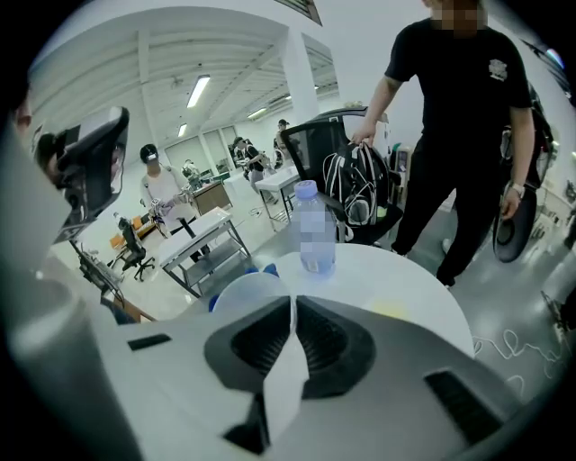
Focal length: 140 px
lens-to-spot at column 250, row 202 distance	3.06 meters
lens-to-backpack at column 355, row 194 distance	0.54 meters
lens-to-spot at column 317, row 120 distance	0.92 meters
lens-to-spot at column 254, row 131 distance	4.82 meters
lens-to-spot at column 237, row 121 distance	4.41 meters
